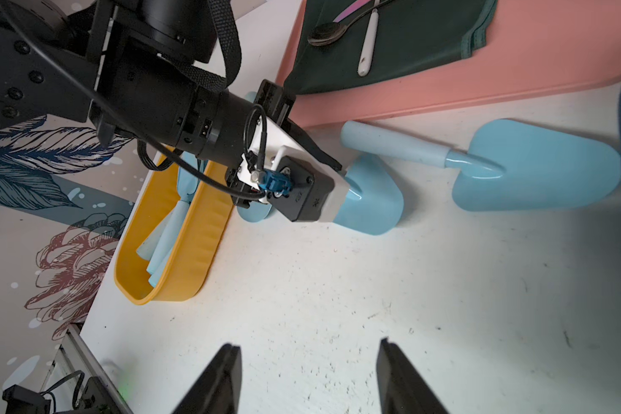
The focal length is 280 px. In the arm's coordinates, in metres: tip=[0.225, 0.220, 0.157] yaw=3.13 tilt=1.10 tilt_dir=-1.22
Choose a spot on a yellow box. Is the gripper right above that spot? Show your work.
Yellow box: pixel (182, 281)
Where the gripper would land: (429, 363)
Error right in the picture ≈ -0.272 m
Error up in the picture ≈ 0.084 m
Picture right, in the arm's axes = (cos(yaw), sin(yaw)) = (cos(3.13), sin(3.13)) = (-1.000, 0.012)
Picture up, in the arm's axes = (-sin(yaw), cos(yaw)) = (-0.012, -1.000)
Move = error right × picture right + error up × picture up = -0.272 × (-1.000, 0.012) + 0.084 × (-0.012, -1.000) = (0.271, -0.087) m
Goal = tip + move = (0.225, 0.220) + (0.271, -0.087) = (0.496, 0.133) m
Length of the move = √(0.271² + (-0.087)²) = 0.285 m
Lined up (within 0.02 m)? 0.285 ≥ 0.02, so no
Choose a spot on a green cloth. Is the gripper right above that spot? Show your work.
Green cloth: pixel (432, 25)
Where the gripper would land: (429, 363)
Error right in the picture ≈ 0.067 m
Error up in the picture ≈ 0.287 m
Picture right, in the arm's axes = (cos(yaw), sin(yaw)) = (cos(3.13), sin(3.13)) = (-1.000, 0.012)
Picture up, in the arm's axes = (-sin(yaw), cos(yaw)) = (-0.012, -1.000)
Move = error right × picture right + error up × picture up = 0.067 × (-1.000, 0.012) + 0.287 × (-0.012, -1.000) = (-0.070, -0.286) m
Goal = tip + move = (0.225, 0.220) + (-0.070, -0.286) = (0.155, -0.066) m
Length of the move = √((-0.070)² + (-0.286)²) = 0.294 m
Lined up (within 0.02 m)? 0.294 ≥ 0.02, so no
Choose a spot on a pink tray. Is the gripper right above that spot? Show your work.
Pink tray: pixel (567, 38)
Where the gripper would land: (429, 363)
Error right in the picture ≈ 0.149 m
Error up in the picture ≈ 0.205 m
Picture right, in the arm's axes = (cos(yaw), sin(yaw)) = (cos(3.13), sin(3.13)) = (-1.000, 0.012)
Picture up, in the arm's axes = (-sin(yaw), cos(yaw)) = (-0.012, -1.000)
Move = error right × picture right + error up × picture up = 0.149 × (-1.000, 0.012) + 0.205 × (-0.012, -1.000) = (-0.151, -0.203) m
Goal = tip + move = (0.225, 0.220) + (-0.151, -0.203) = (0.074, 0.017) m
Length of the move = √((-0.151)² + (-0.203)²) = 0.253 m
Lined up (within 0.02 m)? 0.253 ≥ 0.02, so no
